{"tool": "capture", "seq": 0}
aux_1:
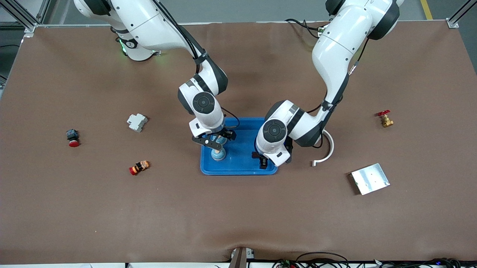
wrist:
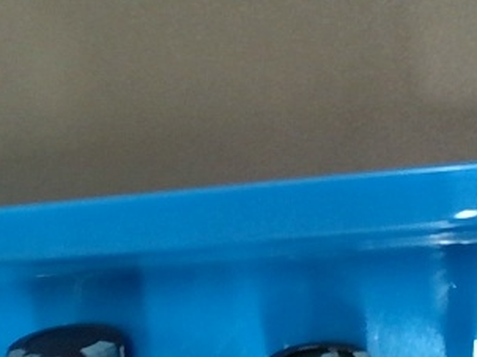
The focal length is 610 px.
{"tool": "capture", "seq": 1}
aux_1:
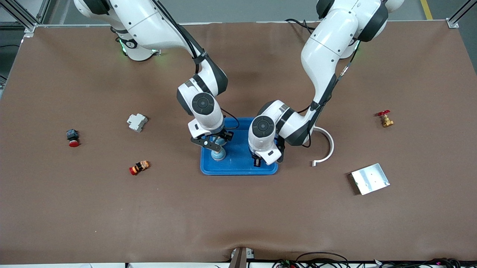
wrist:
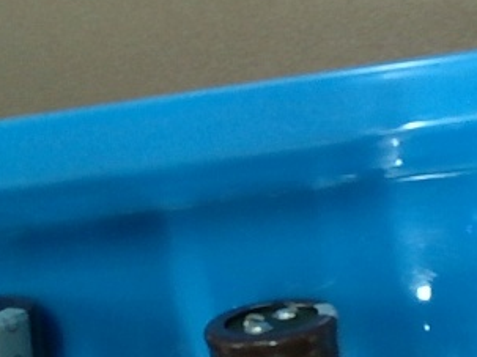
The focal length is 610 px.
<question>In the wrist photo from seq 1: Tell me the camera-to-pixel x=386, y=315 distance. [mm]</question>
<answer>145 millimetres, roughly.</answer>
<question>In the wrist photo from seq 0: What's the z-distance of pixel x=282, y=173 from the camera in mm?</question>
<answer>Close to 170 millimetres.</answer>
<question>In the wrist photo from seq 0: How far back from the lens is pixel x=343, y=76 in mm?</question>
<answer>It's about 163 millimetres away.</answer>
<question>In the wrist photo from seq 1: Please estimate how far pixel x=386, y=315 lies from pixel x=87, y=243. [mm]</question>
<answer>About 76 millimetres, straight-line.</answer>
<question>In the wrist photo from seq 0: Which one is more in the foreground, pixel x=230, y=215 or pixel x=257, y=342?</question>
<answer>It looks like pixel x=230, y=215 is nearer.</answer>
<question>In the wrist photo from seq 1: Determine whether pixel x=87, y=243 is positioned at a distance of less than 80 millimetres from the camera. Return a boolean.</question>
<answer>false</answer>
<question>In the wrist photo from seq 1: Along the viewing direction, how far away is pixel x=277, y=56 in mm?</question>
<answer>Estimated at 147 millimetres.</answer>
